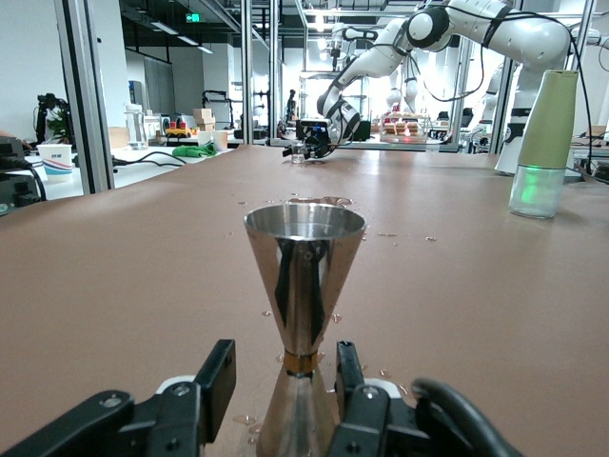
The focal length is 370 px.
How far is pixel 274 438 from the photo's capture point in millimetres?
178

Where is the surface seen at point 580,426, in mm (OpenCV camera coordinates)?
(146, 103, 196)

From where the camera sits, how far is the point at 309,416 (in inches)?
6.69

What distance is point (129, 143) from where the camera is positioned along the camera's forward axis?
168.7 cm

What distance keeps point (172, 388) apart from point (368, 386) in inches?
2.46

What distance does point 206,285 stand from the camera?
346 millimetres

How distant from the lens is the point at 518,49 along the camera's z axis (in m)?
0.92

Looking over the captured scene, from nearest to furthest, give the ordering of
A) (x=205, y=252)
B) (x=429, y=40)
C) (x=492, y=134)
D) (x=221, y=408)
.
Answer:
1. (x=221, y=408)
2. (x=205, y=252)
3. (x=429, y=40)
4. (x=492, y=134)

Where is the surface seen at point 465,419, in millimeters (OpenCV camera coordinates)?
(44, 52, 101)

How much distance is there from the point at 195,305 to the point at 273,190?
492mm

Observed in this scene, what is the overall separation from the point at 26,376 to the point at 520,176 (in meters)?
0.70

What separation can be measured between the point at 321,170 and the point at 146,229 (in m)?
0.65

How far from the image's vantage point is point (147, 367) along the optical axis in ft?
0.76

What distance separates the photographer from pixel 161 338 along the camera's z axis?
0.861ft

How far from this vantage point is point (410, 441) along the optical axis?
104 millimetres

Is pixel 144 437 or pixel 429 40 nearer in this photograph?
pixel 144 437

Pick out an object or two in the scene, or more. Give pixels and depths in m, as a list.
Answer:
- upright metal measuring cup (304, 286): 0.136 m

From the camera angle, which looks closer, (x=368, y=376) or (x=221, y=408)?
(x=221, y=408)
